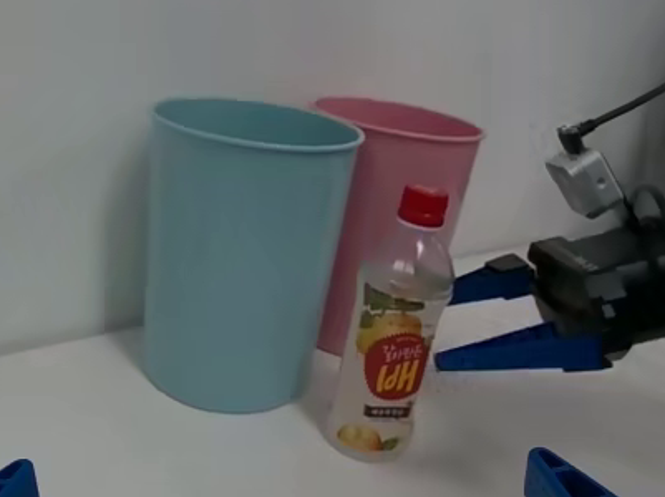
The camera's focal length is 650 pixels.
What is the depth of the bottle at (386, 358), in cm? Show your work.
Actual span ≈ 19.4 cm
Opposite edges: (361, 459), (429, 189)
Apparent span = √((429 - 361)² + (459 - 189)²) = 278 px
Distance from the camera = focal length · actual span / apparent span = 650 · 19.4 / 278 = 45.4 cm
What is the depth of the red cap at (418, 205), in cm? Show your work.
Actual span ≈ 2.9 cm
Opposite edges: (399, 202), (445, 211)
Apparent span = √((445 - 399)² + (211 - 202)²) = 47 px
Distance from the camera = focal length · actual span / apparent span = 650 · 2.9 / 47 = 40.1 cm
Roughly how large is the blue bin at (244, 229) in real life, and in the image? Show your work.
Actual span ≈ 26.0 cm
Opposite edges: (229, 412), (260, 104)
Apparent span = √((260 - 229)² + (412 - 104)²) = 310 px
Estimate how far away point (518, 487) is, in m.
0.455
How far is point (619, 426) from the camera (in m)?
0.550
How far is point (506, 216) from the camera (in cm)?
89.5
